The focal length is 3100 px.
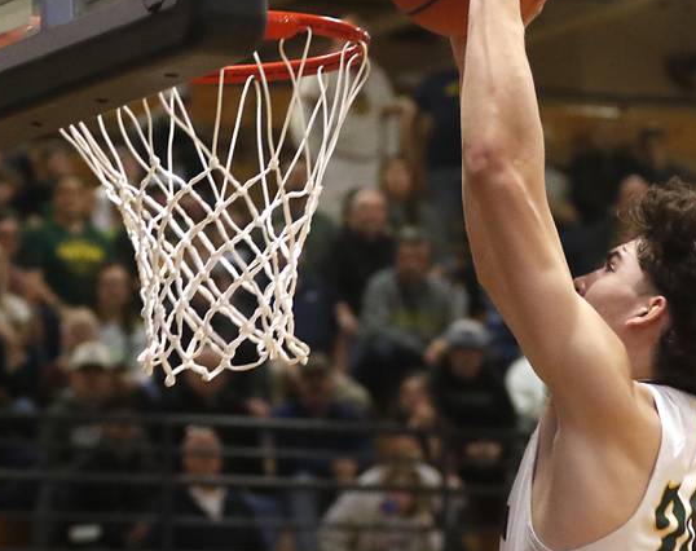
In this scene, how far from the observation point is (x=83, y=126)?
602 centimetres

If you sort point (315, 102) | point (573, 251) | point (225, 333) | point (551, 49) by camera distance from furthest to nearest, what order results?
point (551, 49) > point (573, 251) > point (225, 333) > point (315, 102)

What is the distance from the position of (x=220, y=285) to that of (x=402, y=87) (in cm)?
1046

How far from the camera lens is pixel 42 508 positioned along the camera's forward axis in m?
13.4

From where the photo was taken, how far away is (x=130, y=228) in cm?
608

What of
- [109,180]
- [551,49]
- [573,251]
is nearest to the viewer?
[109,180]

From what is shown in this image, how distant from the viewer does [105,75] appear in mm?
4488

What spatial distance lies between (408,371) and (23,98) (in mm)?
10933

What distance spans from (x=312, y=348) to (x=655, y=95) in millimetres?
10260

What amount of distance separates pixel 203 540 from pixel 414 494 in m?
1.16

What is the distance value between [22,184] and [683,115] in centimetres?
948

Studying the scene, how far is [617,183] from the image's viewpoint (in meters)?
19.5

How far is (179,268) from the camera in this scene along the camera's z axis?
5967mm

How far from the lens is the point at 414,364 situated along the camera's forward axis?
15626 mm

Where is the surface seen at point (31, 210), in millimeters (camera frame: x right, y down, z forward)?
(-1672, -345, 16349)

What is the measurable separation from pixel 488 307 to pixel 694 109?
771 cm

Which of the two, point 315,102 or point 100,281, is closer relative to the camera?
point 315,102

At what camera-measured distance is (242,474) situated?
15.1m

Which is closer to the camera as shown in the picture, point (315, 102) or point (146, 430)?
point (315, 102)

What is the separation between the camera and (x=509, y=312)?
14.6 ft

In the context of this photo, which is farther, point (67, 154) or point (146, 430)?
point (67, 154)

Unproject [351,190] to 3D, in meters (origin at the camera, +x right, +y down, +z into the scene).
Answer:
(0.02, -0.46, 16.92)

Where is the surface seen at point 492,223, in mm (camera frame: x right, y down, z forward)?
(205, -75, 4410)
